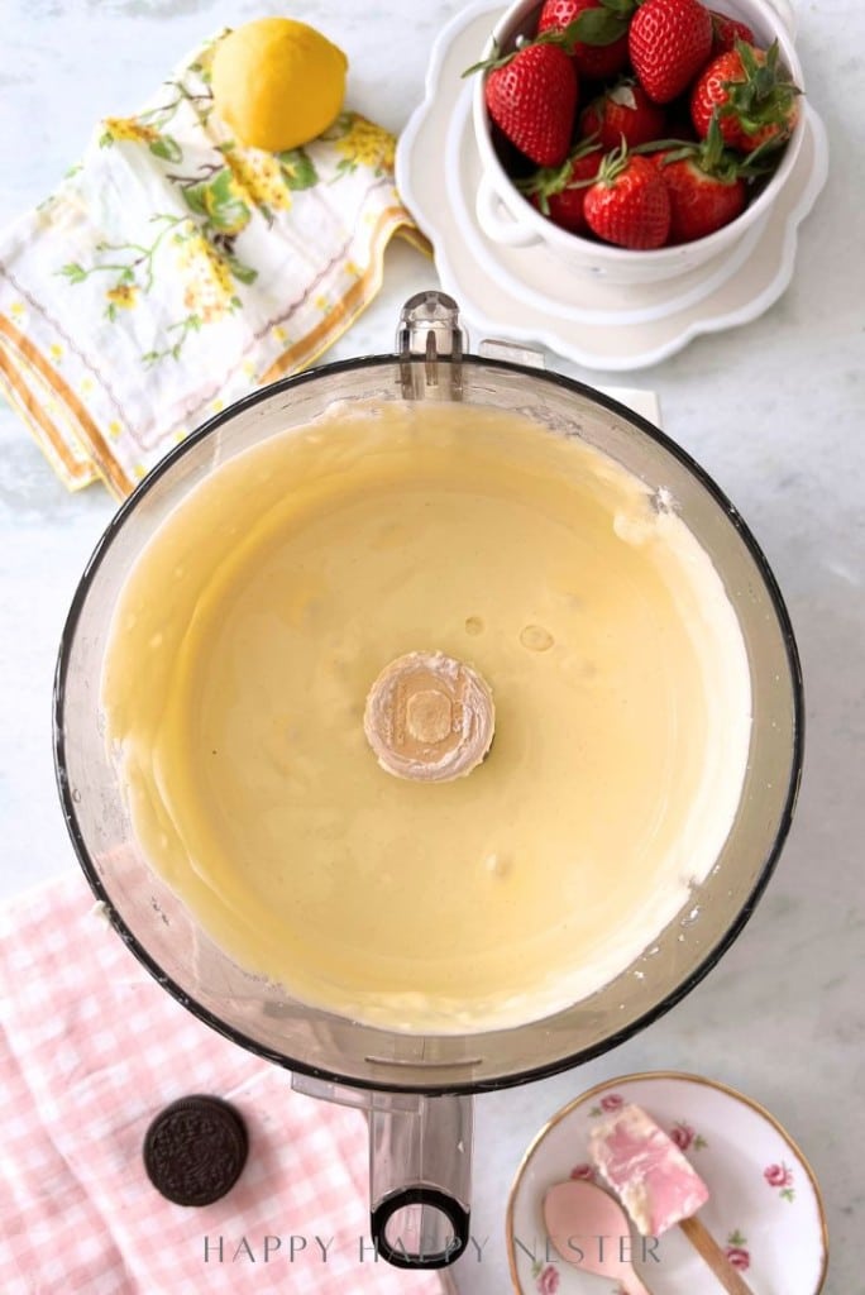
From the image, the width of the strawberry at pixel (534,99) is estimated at 32 millimetres.
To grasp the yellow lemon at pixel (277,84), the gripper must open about 49 millimetres.
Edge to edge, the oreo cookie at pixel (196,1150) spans 42 millimetres.
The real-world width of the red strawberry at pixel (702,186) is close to 30 millimetres.
